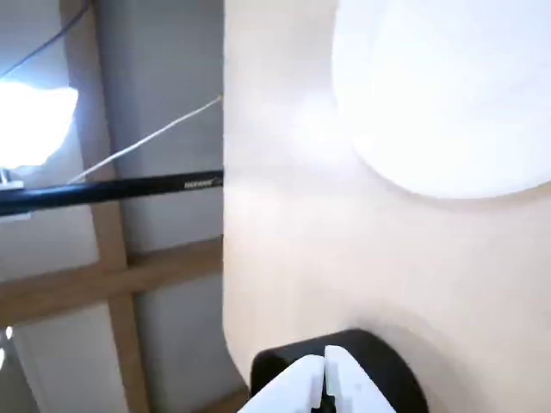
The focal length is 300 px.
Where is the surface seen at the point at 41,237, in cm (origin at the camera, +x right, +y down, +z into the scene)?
(-44.9, 2.4, 64.2)

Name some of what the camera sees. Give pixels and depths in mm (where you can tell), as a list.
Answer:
- white dish (447,86): 162 mm
- black pot (386,366): 214 mm
- black bar (112,188)

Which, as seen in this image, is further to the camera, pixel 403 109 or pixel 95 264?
pixel 95 264

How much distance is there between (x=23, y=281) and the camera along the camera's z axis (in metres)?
0.659

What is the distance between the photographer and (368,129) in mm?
201

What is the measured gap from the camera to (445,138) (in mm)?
164

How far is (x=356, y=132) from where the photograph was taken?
207 mm

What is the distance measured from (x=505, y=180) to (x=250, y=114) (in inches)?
9.05

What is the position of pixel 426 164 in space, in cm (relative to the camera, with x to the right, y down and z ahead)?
(10.1, -3.5, 17.2)

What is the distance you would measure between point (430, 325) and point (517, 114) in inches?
5.21

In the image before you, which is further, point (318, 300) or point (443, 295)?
point (318, 300)

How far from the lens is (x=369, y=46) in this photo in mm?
192

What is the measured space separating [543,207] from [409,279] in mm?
84

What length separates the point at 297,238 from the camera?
287 mm

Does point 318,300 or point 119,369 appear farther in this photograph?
point 119,369

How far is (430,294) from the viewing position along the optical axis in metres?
0.194

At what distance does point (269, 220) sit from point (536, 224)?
0.212 meters

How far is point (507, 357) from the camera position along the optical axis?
6.45 inches
